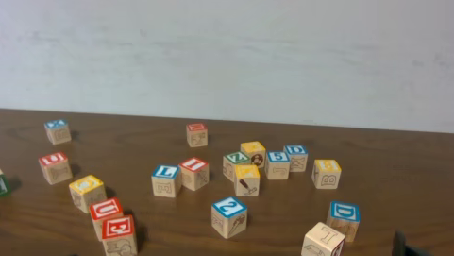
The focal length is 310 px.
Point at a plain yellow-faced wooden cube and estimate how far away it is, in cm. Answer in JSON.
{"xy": [247, 178], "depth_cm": 39.4}
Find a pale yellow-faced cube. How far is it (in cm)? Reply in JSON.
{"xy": [327, 168], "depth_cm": 41.7}
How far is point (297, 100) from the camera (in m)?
0.599
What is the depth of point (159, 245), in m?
0.330
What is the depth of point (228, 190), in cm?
42.1
